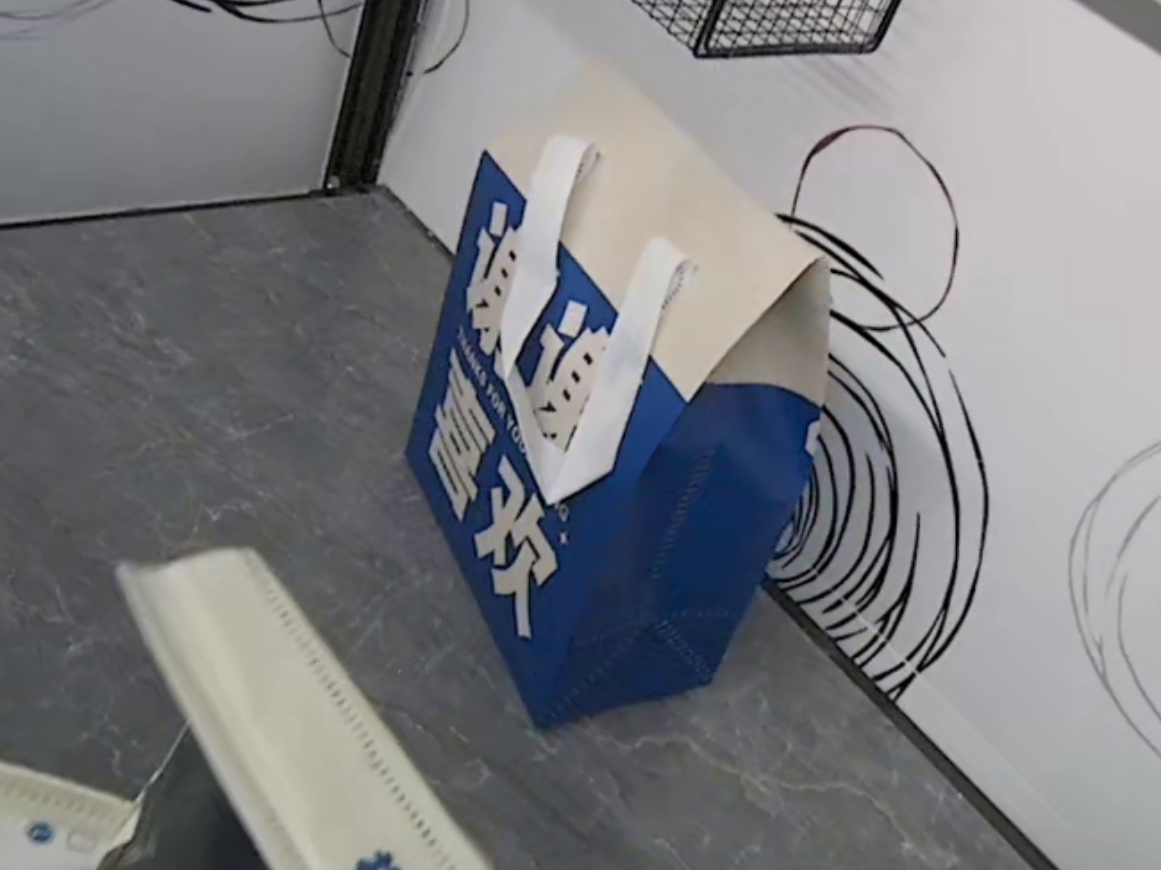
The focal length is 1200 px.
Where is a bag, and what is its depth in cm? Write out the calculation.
Pixel: (633, 324)
Edges: (548, 724), (683, 138)
Apparent size = √((683 - 548)² + (724 - 138)²) = 601 px
Physical size ≈ 27.7 cm
Distance = focal length × physical size / apparent size = 1200 × 27.7 / 601 = 55.3 cm
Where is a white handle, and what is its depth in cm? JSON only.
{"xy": [574, 465], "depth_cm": 54.0}
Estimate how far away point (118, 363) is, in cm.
67.7
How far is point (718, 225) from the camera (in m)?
0.535
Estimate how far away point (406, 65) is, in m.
0.941
